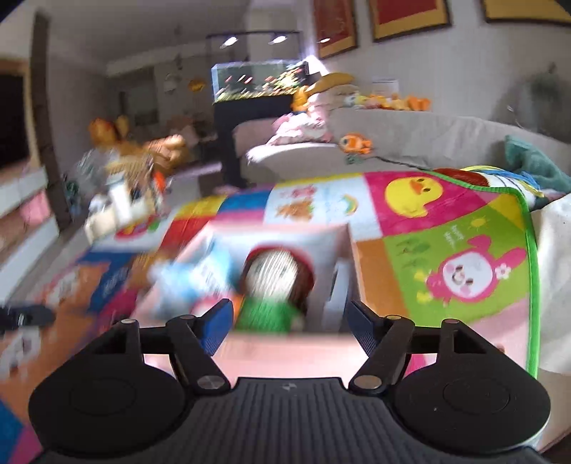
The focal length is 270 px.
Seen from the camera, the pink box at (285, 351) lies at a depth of one hundred seventy-five millimetres.
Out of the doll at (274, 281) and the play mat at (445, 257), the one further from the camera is the play mat.
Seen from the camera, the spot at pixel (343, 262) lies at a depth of two hundred eighty-one millimetres.
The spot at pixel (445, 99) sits one thousand fifty-six millimetres from the camera.
